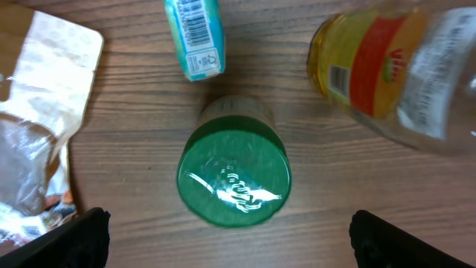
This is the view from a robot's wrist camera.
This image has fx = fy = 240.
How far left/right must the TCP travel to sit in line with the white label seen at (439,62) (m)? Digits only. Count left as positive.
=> -0.06
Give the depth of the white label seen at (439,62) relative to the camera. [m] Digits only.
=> 0.07
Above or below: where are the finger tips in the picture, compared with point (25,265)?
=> Above
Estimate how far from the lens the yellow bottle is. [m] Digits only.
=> 0.09
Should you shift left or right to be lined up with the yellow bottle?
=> right
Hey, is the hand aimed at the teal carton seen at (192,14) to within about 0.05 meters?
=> Nope
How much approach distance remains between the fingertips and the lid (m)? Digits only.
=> 0.04
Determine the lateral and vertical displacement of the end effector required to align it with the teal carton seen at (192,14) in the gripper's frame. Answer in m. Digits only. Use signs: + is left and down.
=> (0.03, -0.08)
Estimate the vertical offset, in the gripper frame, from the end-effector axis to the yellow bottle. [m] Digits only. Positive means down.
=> -0.06
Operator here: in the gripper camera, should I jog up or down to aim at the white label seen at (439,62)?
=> up
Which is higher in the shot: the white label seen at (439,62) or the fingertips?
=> The white label seen at (439,62)
